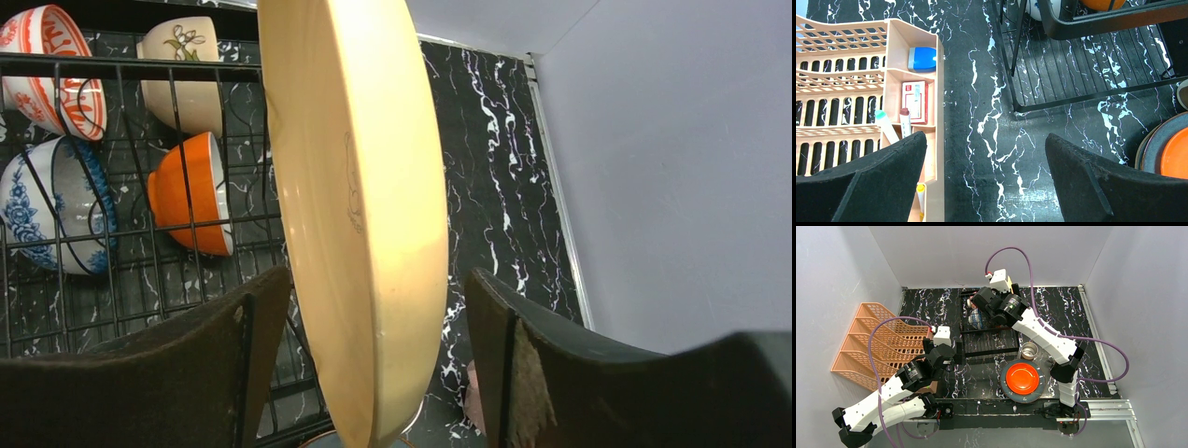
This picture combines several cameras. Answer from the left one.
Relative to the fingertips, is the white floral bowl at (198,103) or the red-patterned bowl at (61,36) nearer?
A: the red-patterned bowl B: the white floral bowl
B: the white floral bowl

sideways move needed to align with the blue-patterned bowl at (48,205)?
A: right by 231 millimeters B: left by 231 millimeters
B: left by 231 millimeters

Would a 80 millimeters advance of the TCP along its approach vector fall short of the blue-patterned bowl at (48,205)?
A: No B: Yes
B: Yes

